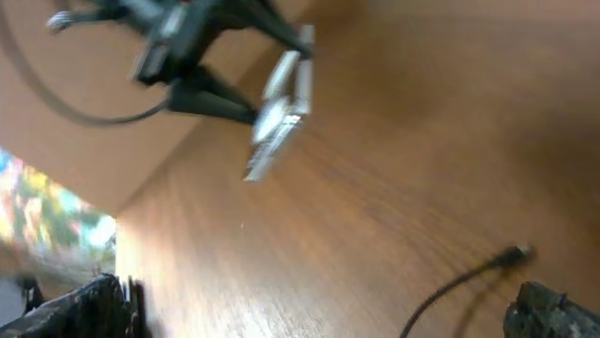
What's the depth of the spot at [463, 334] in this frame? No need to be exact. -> 28 cm
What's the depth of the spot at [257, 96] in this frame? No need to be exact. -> 82 cm
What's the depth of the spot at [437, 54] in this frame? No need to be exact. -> 49 cm
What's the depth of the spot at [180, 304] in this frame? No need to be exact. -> 55 cm
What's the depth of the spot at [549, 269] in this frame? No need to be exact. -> 26 cm
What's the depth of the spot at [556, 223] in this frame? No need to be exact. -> 28 cm
